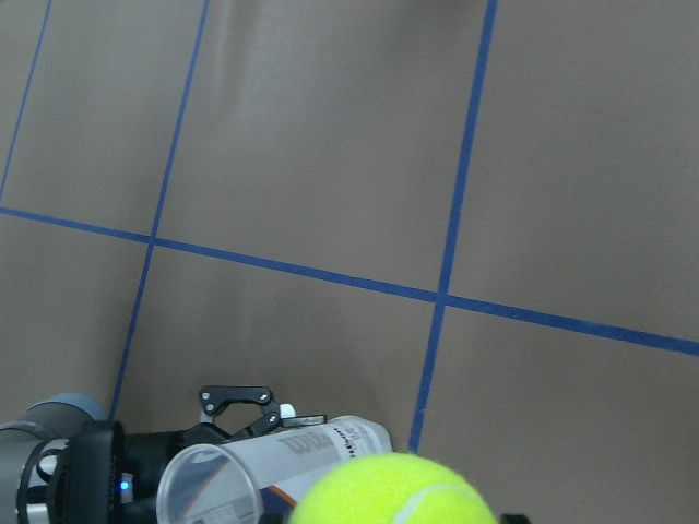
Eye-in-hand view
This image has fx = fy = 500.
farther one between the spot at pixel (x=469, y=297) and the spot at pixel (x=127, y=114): the spot at pixel (x=127, y=114)
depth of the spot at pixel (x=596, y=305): 15.9 inches
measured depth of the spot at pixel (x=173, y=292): 24.9 inches
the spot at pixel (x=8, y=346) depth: 30.9 inches
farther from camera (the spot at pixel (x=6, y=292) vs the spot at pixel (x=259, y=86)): the spot at pixel (x=6, y=292)
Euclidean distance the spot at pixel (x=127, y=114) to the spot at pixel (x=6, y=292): 14.2 inches
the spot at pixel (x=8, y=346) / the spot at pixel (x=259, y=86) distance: 22.6 inches
